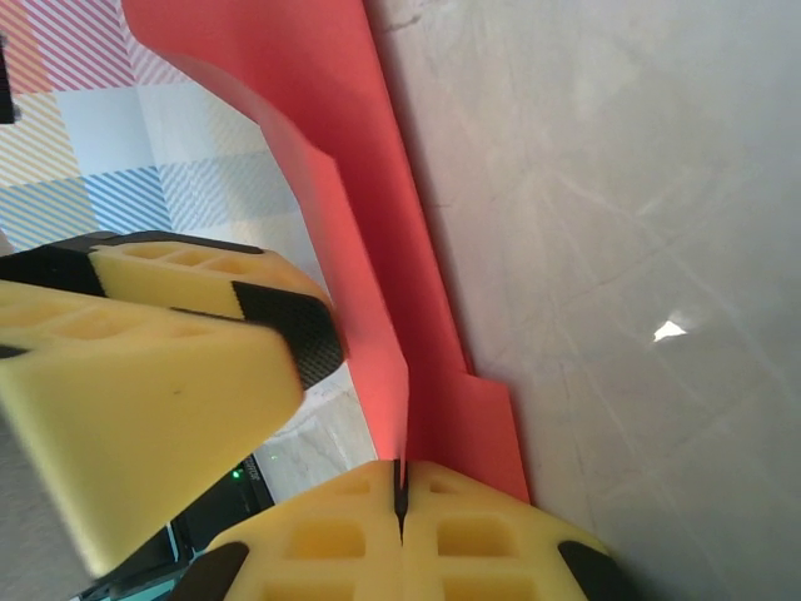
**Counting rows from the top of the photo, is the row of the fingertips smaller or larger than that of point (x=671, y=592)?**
Smaller

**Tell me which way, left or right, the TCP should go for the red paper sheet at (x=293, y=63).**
Left

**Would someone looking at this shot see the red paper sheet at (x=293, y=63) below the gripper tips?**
No

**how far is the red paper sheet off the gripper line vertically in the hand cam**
Up 2.8 inches

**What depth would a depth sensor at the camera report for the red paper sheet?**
3.4 inches

